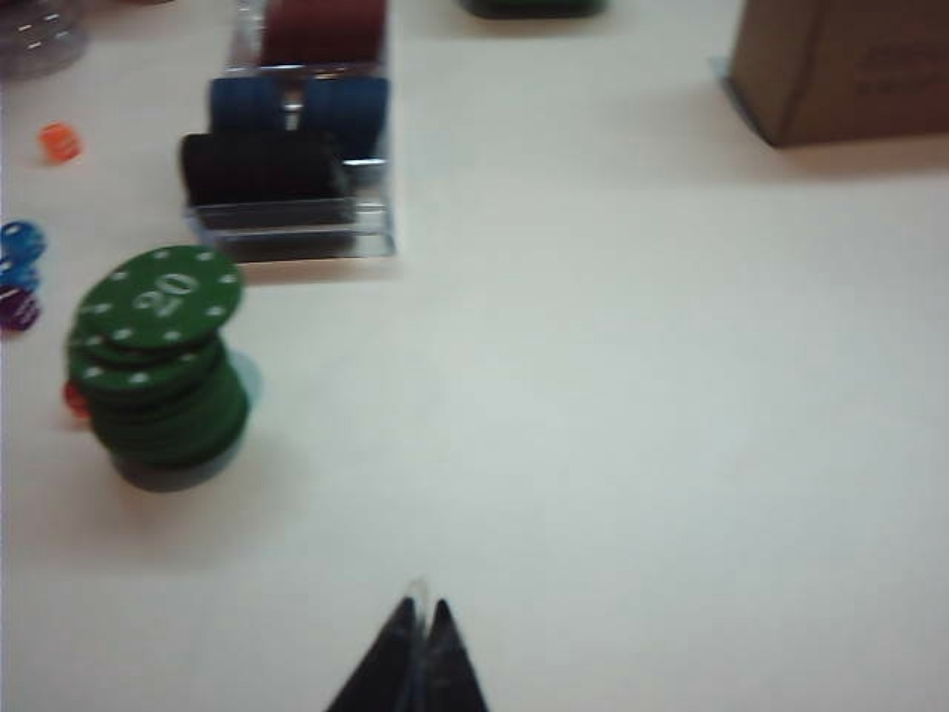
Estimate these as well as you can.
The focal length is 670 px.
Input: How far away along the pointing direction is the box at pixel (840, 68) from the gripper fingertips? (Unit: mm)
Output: 242 millimeters
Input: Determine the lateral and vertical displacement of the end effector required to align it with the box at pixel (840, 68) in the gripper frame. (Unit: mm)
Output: 154 millimeters to the right and 48 millimeters up
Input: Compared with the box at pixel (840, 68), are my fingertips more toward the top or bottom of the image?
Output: bottom
